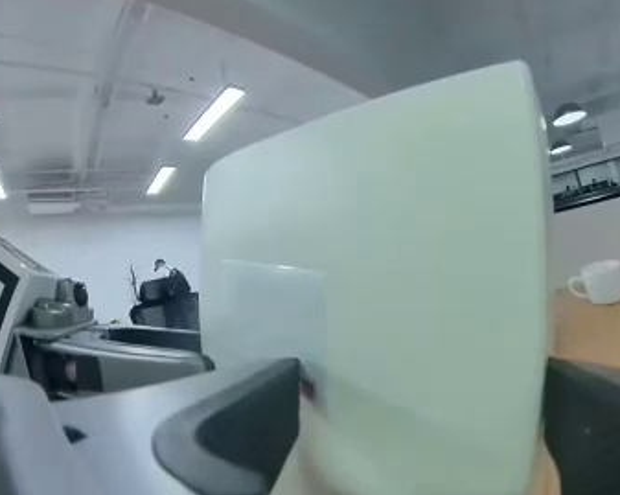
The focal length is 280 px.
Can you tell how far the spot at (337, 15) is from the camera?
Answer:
1.467m
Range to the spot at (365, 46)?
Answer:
1.625m
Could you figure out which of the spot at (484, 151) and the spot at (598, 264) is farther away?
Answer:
the spot at (598, 264)
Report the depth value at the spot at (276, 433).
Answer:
0.079m
